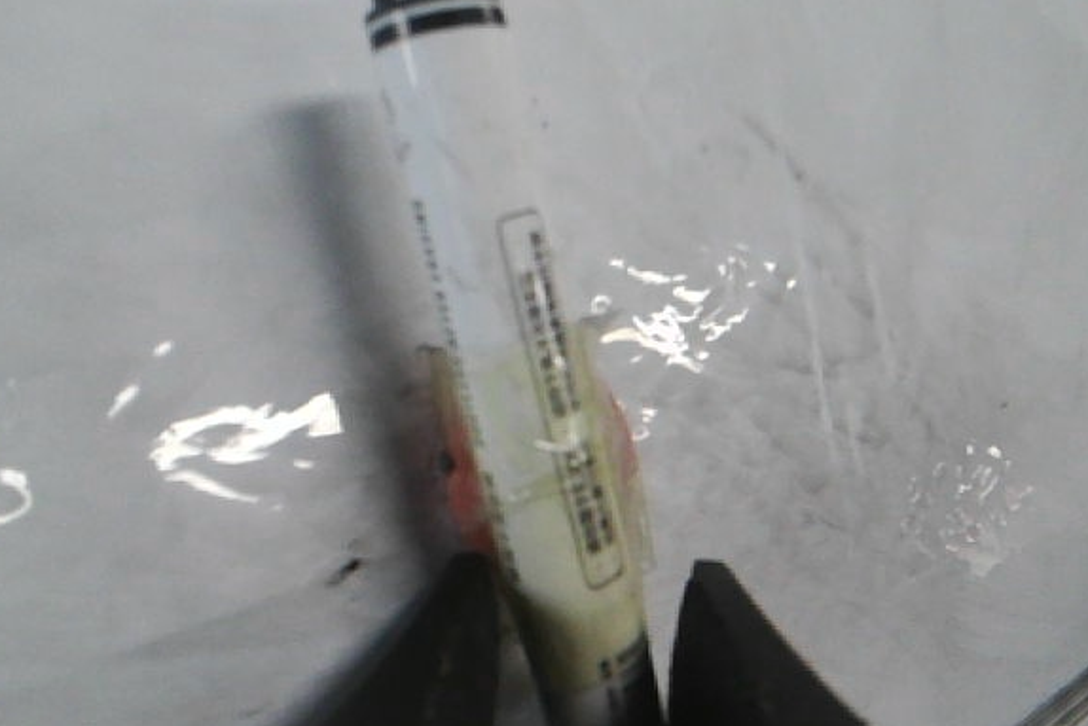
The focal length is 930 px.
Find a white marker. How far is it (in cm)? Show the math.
Position in the image: (567, 529)
Endpoints: (466, 421), (600, 386)
Apparent size = sqrt((600 - 466)^2 + (421 - 386)^2) = 138 px
Physical size ≈ 1.5 cm
Distance from the camera = focal length * physical size / apparent size = 930 * 1.5 / 138 = 10.1 cm
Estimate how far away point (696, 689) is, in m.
0.10
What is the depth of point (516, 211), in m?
0.09
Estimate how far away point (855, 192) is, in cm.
18.3
